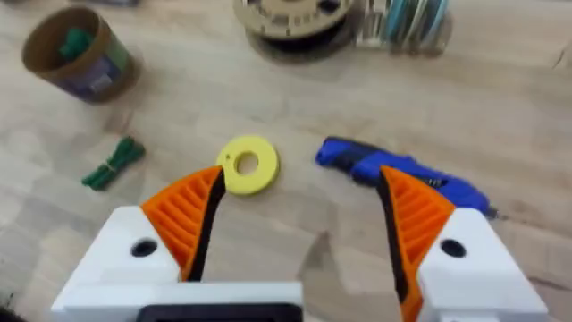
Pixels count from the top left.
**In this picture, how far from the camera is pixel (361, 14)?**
21.2in

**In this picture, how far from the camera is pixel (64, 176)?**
20.8in

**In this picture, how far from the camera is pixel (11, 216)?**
20.4in

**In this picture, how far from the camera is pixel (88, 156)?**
21.1in

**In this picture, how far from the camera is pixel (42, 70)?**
21.0in

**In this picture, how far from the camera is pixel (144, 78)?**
22.9in

